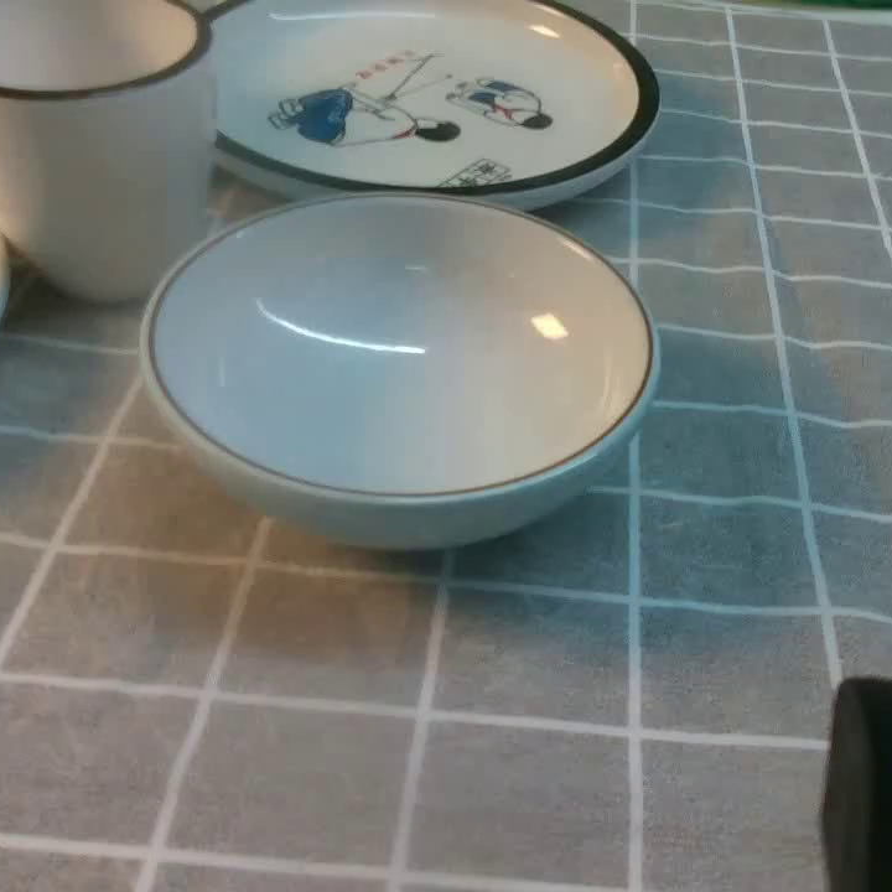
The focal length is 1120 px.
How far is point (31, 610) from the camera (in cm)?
26.0
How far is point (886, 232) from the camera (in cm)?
41.8
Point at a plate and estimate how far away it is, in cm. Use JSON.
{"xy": [456, 97], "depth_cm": 45.0}
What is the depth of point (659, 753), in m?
0.249
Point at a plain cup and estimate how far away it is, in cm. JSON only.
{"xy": [87, 190], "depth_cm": 31.0}
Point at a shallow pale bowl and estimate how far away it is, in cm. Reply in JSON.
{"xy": [400, 345], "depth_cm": 33.1}
